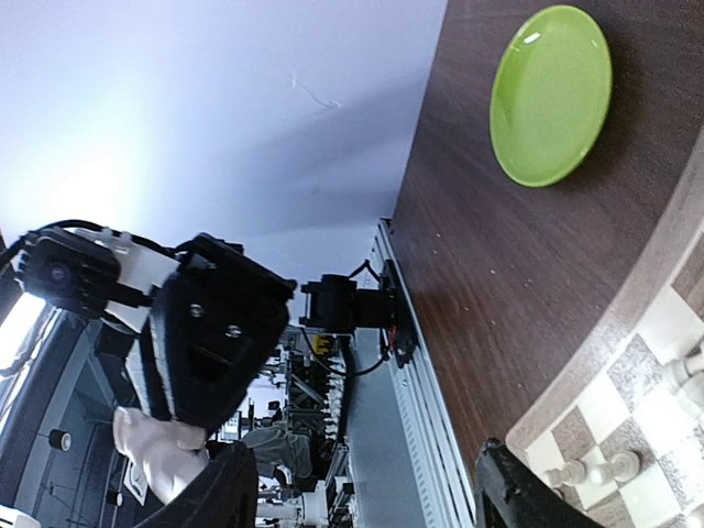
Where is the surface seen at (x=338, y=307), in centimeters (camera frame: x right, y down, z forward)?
(-2.8, 6.8, 54.3)

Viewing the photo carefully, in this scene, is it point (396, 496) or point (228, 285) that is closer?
point (228, 285)

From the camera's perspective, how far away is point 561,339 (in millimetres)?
238

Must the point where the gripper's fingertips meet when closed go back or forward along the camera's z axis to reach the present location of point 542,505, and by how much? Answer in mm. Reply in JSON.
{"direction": "back", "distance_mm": 36}

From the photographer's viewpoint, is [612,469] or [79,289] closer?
[612,469]

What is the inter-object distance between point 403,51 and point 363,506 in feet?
2.869

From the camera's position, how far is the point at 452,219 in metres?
0.437

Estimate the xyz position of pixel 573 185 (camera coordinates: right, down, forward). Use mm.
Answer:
(157, -55, 237)

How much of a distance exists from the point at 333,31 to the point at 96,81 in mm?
431

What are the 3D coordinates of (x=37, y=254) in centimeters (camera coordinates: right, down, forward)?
(-15.6, -0.3, 13.6)

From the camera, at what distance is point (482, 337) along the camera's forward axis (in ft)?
1.145

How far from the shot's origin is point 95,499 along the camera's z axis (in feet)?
9.159

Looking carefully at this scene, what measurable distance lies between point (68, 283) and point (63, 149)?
0.647m

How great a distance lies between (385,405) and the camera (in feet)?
2.014

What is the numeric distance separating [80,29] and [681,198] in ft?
2.605

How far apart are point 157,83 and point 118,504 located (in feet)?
14.974

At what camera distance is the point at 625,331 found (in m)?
0.159

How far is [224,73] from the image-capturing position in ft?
1.769

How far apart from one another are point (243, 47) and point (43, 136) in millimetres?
457

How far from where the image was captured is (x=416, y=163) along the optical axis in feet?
1.878

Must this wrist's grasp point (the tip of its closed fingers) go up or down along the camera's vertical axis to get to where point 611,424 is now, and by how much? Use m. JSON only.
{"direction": "down", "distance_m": 0.034}

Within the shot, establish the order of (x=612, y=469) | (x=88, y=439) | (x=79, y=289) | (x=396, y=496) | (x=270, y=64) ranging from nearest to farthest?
(x=612, y=469) < (x=79, y=289) < (x=396, y=496) < (x=270, y=64) < (x=88, y=439)

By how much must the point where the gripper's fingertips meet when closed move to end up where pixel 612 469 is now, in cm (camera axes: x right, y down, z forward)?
(12.0, 4.5, 3.8)

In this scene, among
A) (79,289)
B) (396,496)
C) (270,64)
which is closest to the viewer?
(79,289)

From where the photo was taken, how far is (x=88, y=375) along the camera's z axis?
325.3cm

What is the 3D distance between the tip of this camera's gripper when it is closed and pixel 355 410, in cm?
79.4
